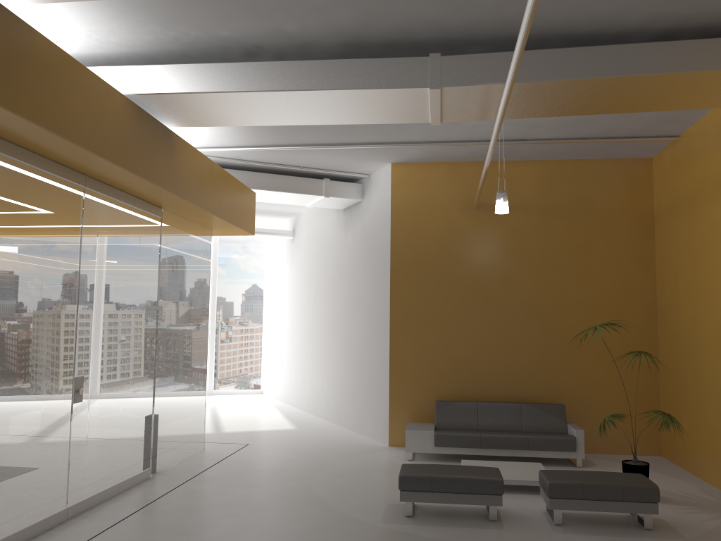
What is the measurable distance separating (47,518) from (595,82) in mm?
6246

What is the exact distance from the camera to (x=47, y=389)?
5.55 metres

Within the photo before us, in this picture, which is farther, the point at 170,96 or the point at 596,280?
the point at 596,280

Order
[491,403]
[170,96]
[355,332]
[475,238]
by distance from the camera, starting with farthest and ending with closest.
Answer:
1. [355,332]
2. [475,238]
3. [491,403]
4. [170,96]

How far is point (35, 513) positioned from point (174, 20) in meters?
4.45

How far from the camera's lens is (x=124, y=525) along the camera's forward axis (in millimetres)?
5698

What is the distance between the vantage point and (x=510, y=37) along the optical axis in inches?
226

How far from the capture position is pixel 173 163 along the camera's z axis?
698cm

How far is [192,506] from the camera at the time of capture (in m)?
6.33

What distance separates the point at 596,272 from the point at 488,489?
15.8 feet

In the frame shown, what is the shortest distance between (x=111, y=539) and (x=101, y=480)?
1.23 metres

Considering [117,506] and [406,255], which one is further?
[406,255]

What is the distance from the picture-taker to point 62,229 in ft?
18.9

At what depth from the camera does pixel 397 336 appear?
388 inches

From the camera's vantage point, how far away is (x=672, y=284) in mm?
8806

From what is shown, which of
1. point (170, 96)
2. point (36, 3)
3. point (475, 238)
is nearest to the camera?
point (36, 3)

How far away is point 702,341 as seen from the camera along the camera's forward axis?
7794 millimetres

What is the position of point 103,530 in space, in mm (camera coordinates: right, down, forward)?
(-2290, 2315, 5571)

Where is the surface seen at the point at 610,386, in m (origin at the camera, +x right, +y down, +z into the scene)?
(3.76, 1.74, 9.39)

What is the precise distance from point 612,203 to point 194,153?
627 centimetres

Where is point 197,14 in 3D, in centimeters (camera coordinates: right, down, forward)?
(-141, -221, 539)

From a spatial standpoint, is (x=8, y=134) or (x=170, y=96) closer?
(x=8, y=134)

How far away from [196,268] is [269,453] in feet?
9.45
